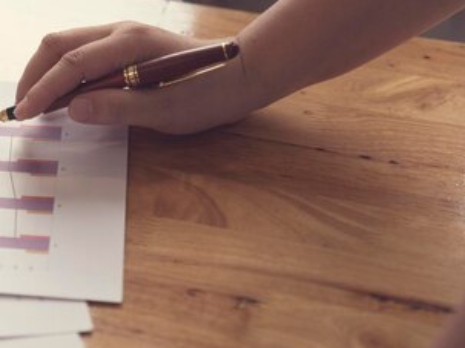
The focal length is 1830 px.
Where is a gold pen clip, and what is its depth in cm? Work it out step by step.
Pixel: (194, 74)
Edge pixels: (157, 88), (229, 62)
Size in the image = sqrt((229 - 157)^2 + (88 - 62)^2) = 77 px
Actual size: about 4.2 cm
Distance = focal length * actual size / size in the image = 1830 * 4.2 / 77 = 99.8 cm
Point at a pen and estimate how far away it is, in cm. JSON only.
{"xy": [146, 74], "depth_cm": 100.3}
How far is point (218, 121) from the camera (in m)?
1.009
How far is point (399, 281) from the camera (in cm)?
91.1
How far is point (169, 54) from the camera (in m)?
1.017
